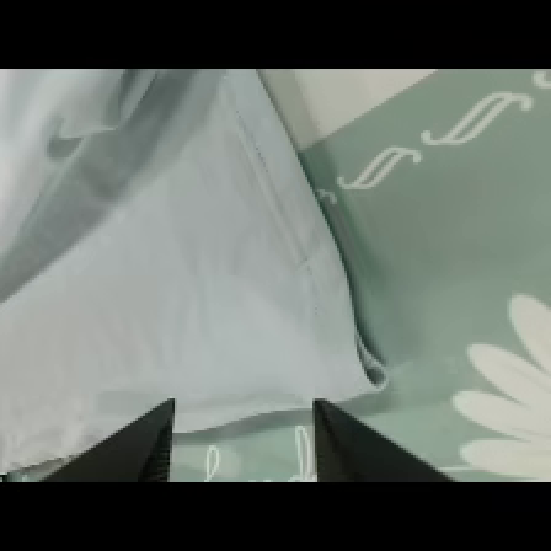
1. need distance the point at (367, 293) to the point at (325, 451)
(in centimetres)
Roughly 7.4 centimetres
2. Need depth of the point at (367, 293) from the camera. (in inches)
Roughly 8.9 inches
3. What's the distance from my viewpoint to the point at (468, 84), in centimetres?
Roughly 17.7 centimetres
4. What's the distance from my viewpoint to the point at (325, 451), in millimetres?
Roughly 178 millimetres
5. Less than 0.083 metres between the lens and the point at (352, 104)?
No
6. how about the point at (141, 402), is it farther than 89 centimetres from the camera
No
